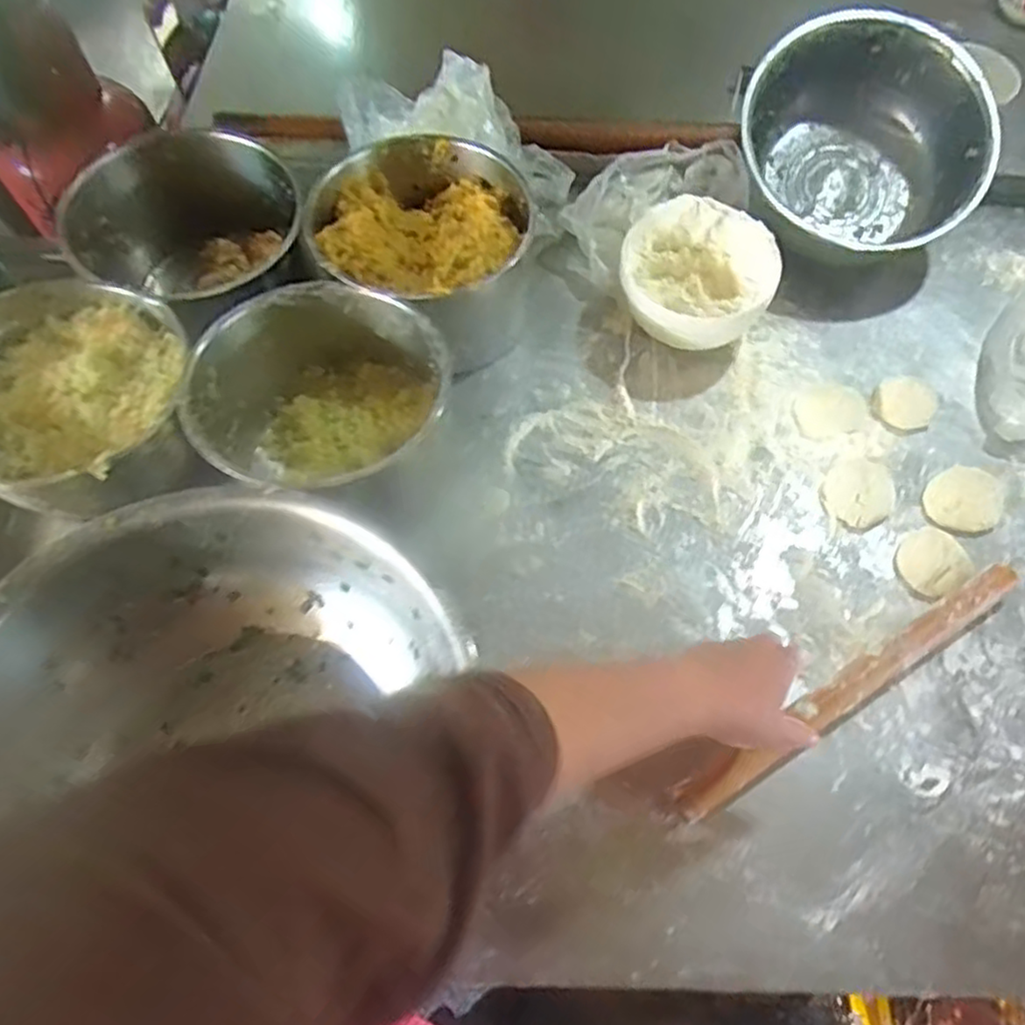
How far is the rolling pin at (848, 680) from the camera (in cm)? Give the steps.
Edges: (678, 812), (1017, 573)
Physical span ≈ 35.0 cm
Apparent span = √((1017 − 678)² + (812 − 573)²) = 415 px
Focal length ≈ 700 px
Depth = focal length × physical span ÷ apparent span = 700 × 35.0 ÷ 415 = 59.0 cm
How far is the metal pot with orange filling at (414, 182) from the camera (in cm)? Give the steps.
Edges: (454, 136), (456, 376)
Physical span ≈ 24.6 cm
Apparent span = √((456 − 454)² + (376 − 136)²) = 240 px
Depth = focal length × physical span ÷ apparent span = 700 × 24.6 ÷ 240 = 71.8 cm
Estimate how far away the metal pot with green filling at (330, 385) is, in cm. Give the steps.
Edges: (183, 384), (450, 384)
Physical span ≈ 24.4 cm
Apparent span = 450 − 183 = 267 px
Depth = focal length × physical span ÷ apparent span = 700 × 24.4 ÷ 267 = 64.0 cm
